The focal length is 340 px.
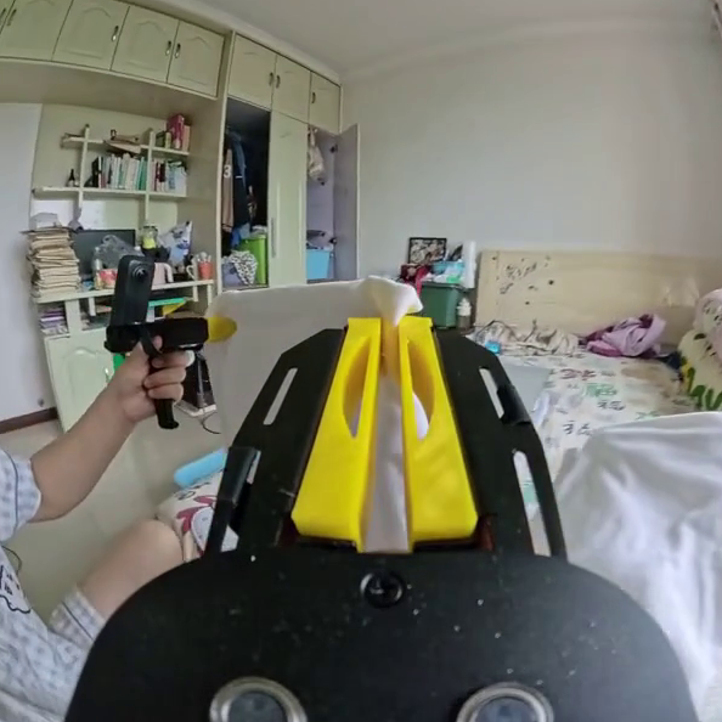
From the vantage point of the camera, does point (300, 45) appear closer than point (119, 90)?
No

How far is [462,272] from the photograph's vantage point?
236.8cm

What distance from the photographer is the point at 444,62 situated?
7.184ft

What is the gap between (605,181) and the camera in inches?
69.31

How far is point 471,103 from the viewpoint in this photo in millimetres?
2171

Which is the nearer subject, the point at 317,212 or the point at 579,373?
the point at 579,373

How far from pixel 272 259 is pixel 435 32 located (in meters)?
2.472

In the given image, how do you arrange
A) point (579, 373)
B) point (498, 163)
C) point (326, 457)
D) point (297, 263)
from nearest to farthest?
point (326, 457) → point (579, 373) → point (498, 163) → point (297, 263)

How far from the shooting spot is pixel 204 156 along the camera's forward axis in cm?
221.6

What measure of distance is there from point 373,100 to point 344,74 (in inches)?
22.22

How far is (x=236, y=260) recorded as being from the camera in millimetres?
2474

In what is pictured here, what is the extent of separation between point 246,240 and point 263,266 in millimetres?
262

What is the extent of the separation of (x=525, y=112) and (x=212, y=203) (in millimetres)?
2498

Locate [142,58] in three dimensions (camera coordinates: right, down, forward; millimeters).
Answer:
(-1590, -2008, 1490)

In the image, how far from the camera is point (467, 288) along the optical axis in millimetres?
2401

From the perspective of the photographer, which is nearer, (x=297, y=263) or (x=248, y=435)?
(x=248, y=435)

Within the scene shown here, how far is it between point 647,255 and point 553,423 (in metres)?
1.690

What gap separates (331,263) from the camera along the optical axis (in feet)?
10.579

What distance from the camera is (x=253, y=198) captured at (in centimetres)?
258.0

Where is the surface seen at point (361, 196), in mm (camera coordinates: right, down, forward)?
(-11, -1508, 2909)

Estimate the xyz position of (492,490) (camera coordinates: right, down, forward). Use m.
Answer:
(0.026, 0.027, 0.064)

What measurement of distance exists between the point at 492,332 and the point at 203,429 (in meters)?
2.009

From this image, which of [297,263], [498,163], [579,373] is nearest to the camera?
[579,373]
